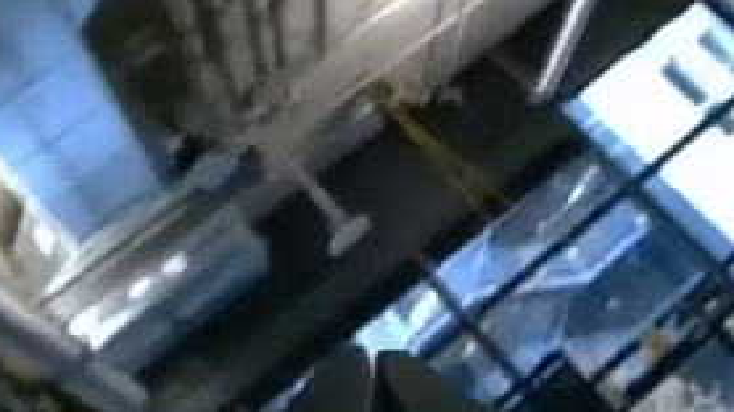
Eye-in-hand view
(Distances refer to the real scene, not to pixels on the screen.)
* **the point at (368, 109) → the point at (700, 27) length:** 197 centimetres
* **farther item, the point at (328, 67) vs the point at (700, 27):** The point at (700, 27)
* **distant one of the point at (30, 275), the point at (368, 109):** The point at (368, 109)
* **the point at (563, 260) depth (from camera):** 496 centimetres
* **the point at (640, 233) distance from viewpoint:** 493 centimetres
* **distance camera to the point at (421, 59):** 500 centimetres
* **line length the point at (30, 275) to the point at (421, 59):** 253 centimetres
